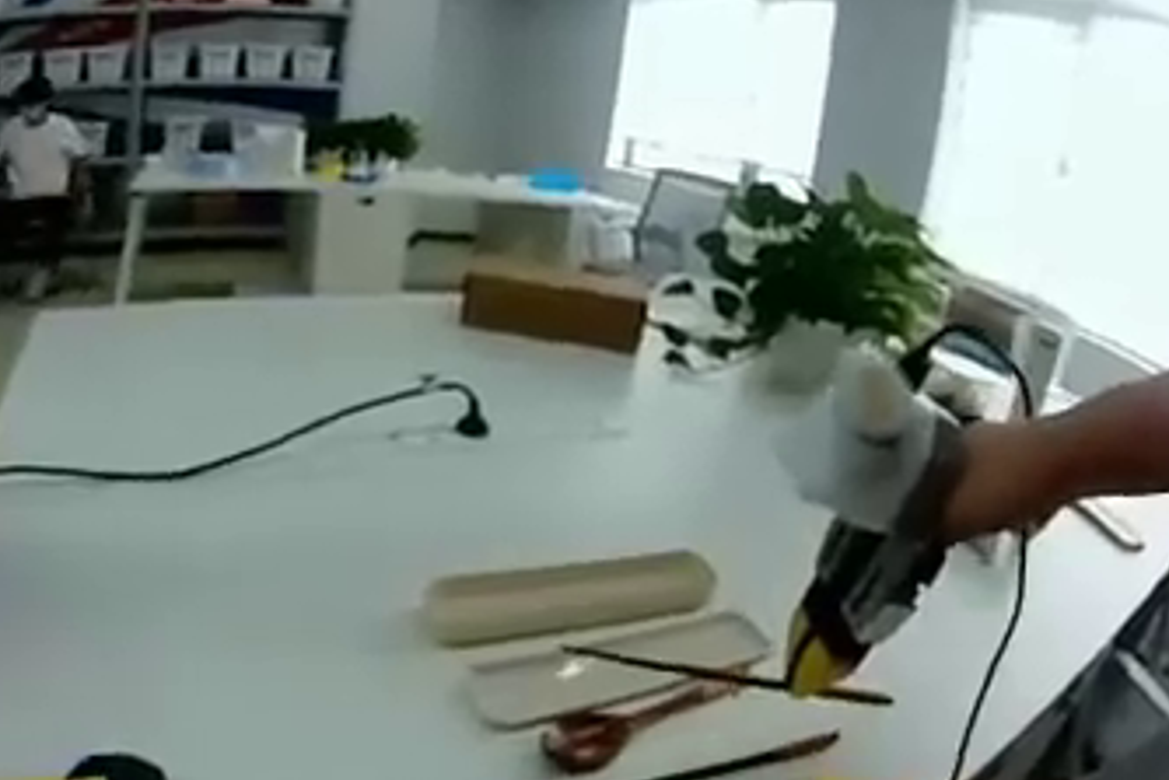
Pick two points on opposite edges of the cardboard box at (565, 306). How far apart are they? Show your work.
Physical span ≈ 30.8 cm
Opposite edges: (462, 289), (645, 320)
Span in pixels = √((645 − 462)² + (320 − 289)²) = 186 px
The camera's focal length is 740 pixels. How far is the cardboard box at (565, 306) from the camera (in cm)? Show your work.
Depth = focal length × physical span / span in pixels = 740 × 30.8 / 186 = 122.5 cm
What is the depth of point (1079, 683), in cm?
53.7
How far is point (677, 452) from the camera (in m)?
0.86
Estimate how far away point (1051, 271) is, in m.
2.15
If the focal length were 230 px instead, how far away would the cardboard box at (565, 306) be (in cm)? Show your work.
Depth = focal length × physical span / span in pixels = 230 × 30.8 / 186 = 38.1 cm
